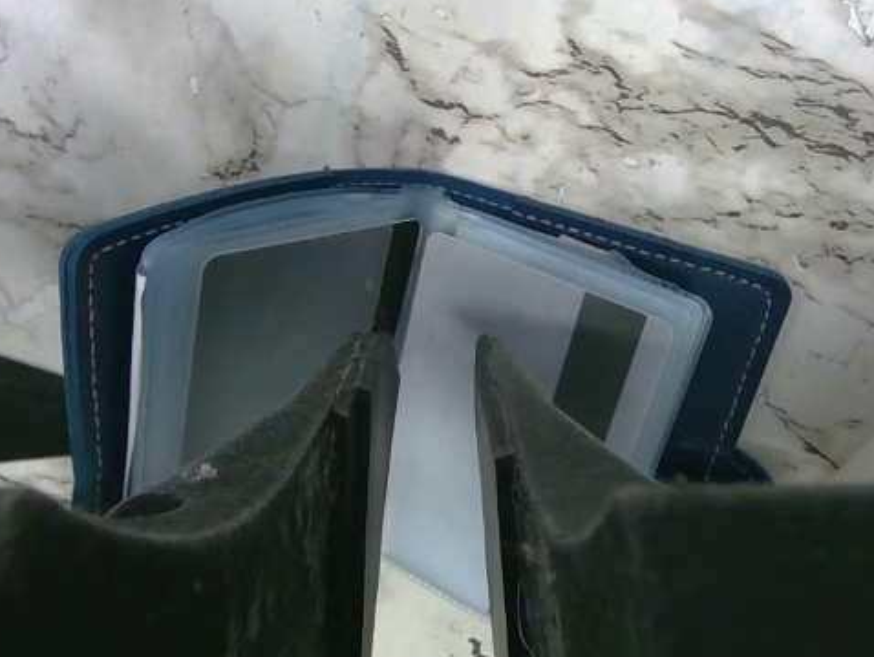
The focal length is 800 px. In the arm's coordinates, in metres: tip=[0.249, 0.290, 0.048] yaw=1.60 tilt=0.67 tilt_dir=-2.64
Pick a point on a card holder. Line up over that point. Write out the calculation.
Card holder: pixel (746, 293)
Going straight down, the gripper lands at: (471, 309)
Error right in the image ≈ 0.055 m
Error up in the image ≈ 0.007 m
Image right, in the arm's axes = (cos(yaw), sin(yaw)) = (cos(1.60), sin(1.60)) = (-0.029, 1.000)
Image up, in the arm's axes = (-sin(yaw), cos(yaw)) = (-1.000, -0.029)
Move = error right * image right + error up * image up = 0.055 * (-0.029, 1.000) + 0.007 * (-1.000, -0.029) = (-0.009, 0.055) m
New position = tip + move = (0.249, 0.290) + (-0.009, 0.055) = (0.240, 0.345) m
Length of the move = sqrt((-0.009)^2 + 0.055^2) = 0.056 m
Lined up to begin with (within 0.02 m)? 0.056 >= 0.02, so no
